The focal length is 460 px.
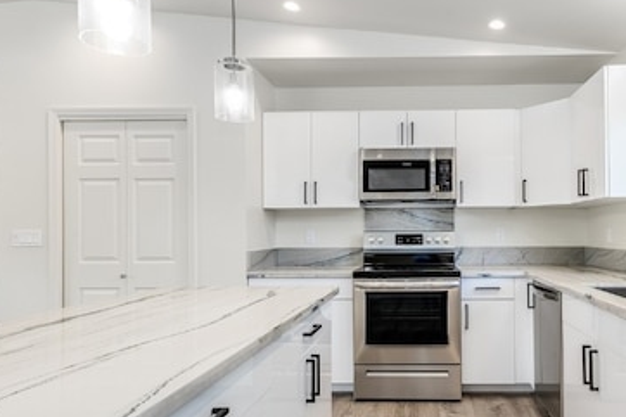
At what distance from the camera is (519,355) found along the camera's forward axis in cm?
294

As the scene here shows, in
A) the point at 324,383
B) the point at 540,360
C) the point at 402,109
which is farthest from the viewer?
the point at 402,109

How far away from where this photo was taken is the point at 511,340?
297cm

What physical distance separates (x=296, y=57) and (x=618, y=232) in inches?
101

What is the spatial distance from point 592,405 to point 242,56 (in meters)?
3.08

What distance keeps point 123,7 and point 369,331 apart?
2.30 meters

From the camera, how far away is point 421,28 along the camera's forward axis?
3.13 meters

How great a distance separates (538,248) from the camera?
3539mm

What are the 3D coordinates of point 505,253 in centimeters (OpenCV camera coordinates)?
(163, 38, 360)

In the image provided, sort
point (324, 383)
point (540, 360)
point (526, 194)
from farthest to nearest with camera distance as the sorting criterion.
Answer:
point (526, 194) → point (540, 360) → point (324, 383)

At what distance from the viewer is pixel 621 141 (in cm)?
229

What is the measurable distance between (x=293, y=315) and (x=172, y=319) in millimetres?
361

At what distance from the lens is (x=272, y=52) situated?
344 centimetres

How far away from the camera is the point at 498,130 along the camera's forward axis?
10.9 ft

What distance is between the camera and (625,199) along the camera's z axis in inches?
99.8

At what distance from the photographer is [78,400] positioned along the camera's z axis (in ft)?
2.68

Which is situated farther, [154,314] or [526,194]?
[526,194]

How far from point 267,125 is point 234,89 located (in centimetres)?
152

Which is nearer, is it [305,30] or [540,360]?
[540,360]

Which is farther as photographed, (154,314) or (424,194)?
(424,194)

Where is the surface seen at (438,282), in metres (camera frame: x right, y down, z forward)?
(0.87, 0.51, 3.01)

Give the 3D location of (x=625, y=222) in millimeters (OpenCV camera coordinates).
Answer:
(2051, 86, 2667)

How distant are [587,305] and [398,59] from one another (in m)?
2.18
